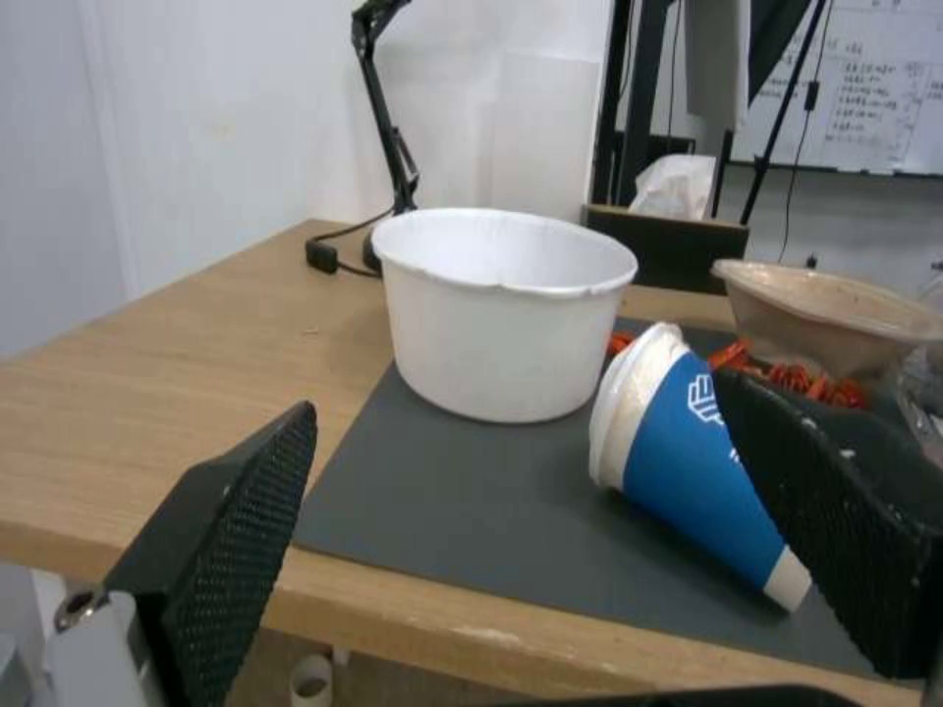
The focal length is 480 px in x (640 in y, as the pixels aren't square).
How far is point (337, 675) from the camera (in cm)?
105.3
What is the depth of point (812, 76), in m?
2.22
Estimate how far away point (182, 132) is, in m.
0.88
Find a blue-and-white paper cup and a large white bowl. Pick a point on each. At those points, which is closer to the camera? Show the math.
Blue-and-white paper cup: pixel (663, 450), depth ≈ 25.3 cm
Large white bowl: pixel (502, 300), depth ≈ 32.2 cm
Comparison: 25.3 < 32.2
Closer: blue-and-white paper cup
